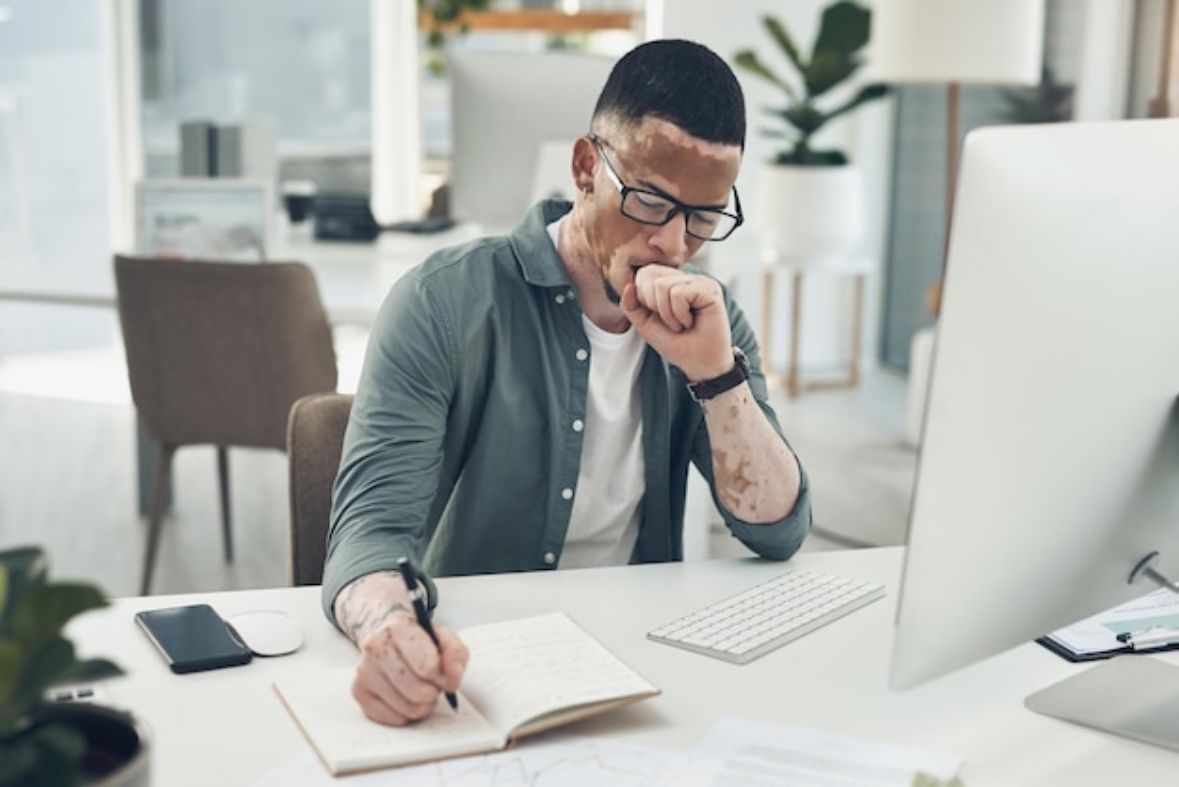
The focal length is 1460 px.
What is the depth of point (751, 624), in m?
1.464
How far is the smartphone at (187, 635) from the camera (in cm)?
134.3
